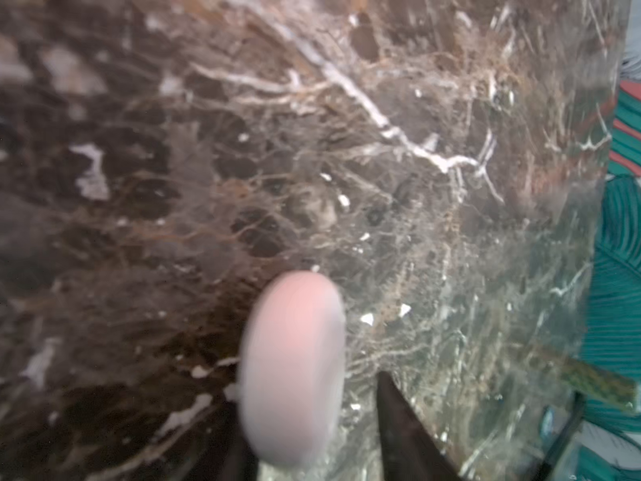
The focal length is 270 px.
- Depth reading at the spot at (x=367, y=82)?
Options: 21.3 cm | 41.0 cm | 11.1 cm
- 11.1 cm
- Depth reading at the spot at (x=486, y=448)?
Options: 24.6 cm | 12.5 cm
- 24.6 cm
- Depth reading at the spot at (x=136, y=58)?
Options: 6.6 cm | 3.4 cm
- 6.6 cm
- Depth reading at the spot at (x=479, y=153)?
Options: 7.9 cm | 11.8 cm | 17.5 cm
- 17.5 cm
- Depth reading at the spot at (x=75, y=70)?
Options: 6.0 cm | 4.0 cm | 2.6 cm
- 6.0 cm
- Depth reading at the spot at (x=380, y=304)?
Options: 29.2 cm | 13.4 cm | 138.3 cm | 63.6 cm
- 13.4 cm
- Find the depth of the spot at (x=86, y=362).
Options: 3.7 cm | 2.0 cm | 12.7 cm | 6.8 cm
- 6.8 cm
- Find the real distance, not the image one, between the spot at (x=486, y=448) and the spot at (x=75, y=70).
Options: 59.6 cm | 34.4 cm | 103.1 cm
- 34.4 cm
